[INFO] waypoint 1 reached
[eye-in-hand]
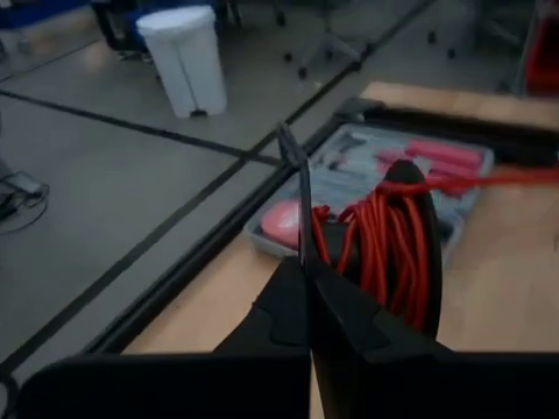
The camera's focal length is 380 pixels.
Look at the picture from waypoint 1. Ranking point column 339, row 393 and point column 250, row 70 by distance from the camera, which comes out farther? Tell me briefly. Point column 250, row 70 is more distant.
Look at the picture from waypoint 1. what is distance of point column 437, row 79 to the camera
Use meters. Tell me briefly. It's 2.42 m away.
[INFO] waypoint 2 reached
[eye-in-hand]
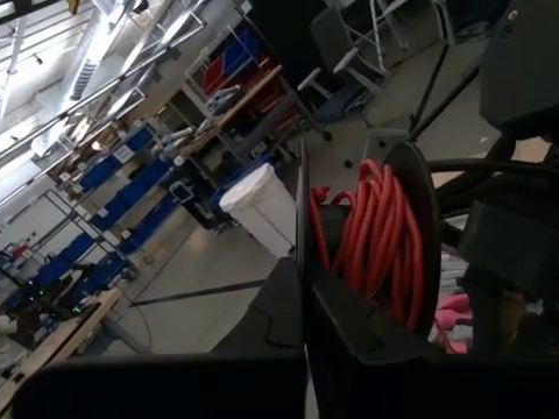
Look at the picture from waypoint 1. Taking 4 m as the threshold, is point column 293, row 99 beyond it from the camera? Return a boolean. False
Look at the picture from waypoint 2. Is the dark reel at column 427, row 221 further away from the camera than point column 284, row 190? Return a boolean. False
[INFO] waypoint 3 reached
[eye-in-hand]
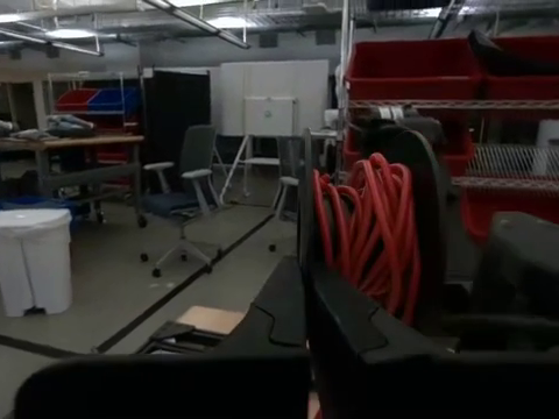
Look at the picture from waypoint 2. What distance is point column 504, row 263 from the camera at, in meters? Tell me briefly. Its depth is about 0.19 m.
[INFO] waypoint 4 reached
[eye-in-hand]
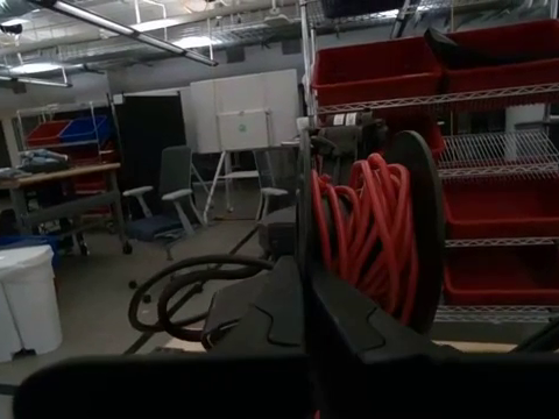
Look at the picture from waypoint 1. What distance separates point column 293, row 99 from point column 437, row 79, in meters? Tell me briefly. Around 0.93 m.
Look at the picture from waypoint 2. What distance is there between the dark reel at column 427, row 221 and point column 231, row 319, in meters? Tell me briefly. I get 2.64 m.
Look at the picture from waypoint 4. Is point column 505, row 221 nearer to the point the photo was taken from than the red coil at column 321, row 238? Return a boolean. False
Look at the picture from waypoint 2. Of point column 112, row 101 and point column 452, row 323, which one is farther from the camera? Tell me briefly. Point column 112, row 101, it's more distant.
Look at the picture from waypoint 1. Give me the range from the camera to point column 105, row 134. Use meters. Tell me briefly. I'd say 2.55 m.
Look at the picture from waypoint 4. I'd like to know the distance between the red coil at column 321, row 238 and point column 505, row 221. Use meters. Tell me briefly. I'd say 1.85 m.
